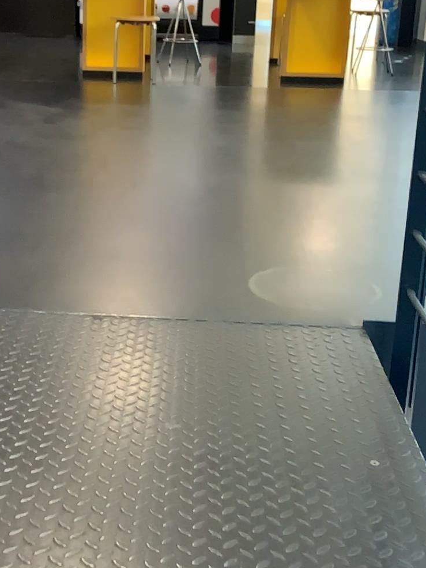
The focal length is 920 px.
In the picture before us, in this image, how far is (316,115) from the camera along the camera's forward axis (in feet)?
16.4

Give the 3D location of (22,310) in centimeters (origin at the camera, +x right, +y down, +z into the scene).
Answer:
(-46, 6, 224)

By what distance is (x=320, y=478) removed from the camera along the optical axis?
1.58 metres

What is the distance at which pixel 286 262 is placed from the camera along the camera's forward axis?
267 centimetres

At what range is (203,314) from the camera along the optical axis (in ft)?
7.48

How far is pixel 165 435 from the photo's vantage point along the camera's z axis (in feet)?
5.56

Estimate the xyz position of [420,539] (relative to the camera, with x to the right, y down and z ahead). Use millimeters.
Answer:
(309, 382, 1455)

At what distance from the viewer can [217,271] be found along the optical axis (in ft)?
8.49

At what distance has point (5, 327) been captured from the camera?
213 centimetres

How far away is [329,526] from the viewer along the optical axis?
146 cm

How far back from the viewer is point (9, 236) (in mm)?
2792

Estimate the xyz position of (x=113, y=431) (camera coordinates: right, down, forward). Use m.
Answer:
(-0.18, 0.27, 1.70)

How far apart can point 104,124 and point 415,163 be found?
9.45 ft

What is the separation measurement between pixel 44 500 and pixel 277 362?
2.35ft

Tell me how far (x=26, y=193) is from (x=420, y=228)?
5.54ft
